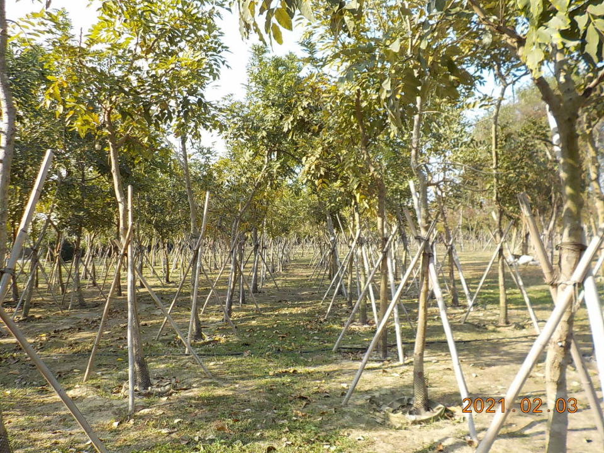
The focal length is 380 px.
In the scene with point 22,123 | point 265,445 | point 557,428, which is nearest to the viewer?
point 557,428

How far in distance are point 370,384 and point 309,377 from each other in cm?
103

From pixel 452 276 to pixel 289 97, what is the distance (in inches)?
337

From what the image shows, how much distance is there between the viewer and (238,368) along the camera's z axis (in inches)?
272

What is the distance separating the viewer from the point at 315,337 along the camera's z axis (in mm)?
9125

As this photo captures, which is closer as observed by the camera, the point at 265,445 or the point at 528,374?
the point at 528,374

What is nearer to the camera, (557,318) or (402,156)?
(557,318)

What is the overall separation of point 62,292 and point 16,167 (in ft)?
19.7

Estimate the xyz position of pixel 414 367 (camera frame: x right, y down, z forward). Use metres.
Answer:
(1.49, 1.88, 5.01)

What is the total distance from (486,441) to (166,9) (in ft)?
23.4

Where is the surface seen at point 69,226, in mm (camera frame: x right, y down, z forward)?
(-7703, -10, 12508)

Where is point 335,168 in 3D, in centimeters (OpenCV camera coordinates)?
(74, -131, 847)

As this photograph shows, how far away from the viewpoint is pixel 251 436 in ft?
14.8

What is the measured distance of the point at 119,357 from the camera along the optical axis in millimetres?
7664

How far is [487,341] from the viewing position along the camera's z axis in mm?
8375

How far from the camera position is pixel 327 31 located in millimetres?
5664

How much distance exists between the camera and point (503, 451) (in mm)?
4055

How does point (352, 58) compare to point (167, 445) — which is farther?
point (167, 445)

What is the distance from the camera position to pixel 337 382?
6215mm

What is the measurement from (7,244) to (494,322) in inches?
702

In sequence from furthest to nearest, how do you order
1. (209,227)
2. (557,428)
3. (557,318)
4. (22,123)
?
1. (209,227)
2. (22,123)
3. (557,428)
4. (557,318)

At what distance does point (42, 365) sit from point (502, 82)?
7.72m

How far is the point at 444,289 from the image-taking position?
17812 mm
